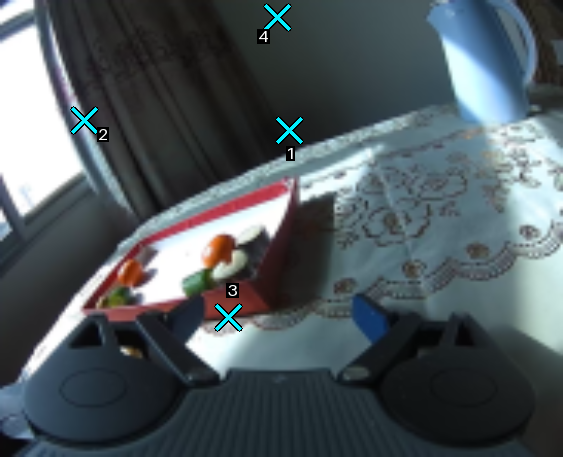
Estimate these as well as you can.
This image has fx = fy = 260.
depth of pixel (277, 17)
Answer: 96 cm
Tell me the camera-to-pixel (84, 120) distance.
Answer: 64 cm
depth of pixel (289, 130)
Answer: 129 cm
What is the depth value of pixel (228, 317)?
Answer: 22 cm
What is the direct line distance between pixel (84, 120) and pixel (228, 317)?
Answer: 87 cm
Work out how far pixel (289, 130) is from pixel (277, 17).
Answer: 62 cm
